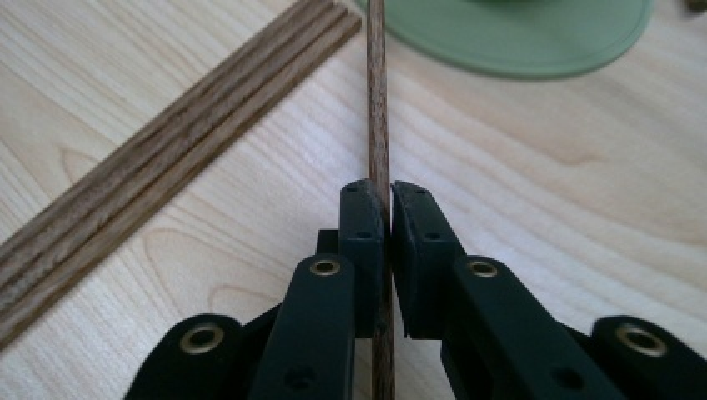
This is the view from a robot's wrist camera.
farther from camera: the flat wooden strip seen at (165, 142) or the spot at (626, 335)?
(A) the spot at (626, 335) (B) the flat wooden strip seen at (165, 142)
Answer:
B
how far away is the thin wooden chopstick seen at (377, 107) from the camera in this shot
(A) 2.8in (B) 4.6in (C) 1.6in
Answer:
B
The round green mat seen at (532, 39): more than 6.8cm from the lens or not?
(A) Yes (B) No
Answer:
A
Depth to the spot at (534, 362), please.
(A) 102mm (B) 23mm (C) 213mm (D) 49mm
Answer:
D
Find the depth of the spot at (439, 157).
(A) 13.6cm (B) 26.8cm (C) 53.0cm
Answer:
A
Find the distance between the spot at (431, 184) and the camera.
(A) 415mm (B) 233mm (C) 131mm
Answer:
C
